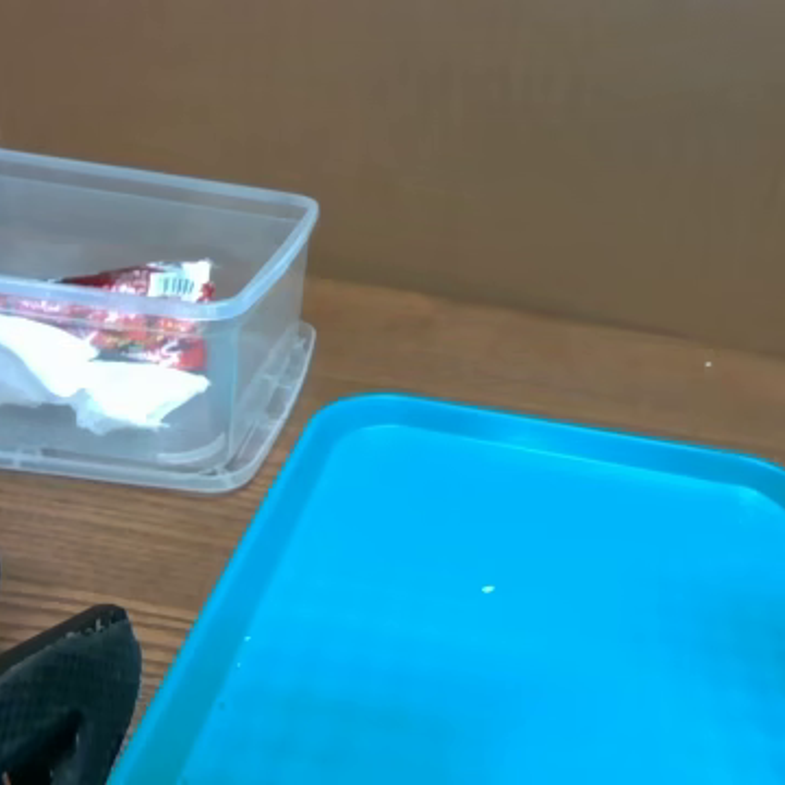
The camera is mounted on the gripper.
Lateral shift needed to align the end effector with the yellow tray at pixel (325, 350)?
There isn't a yellow tray in this view.

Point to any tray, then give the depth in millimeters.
(522, 589), 330 mm

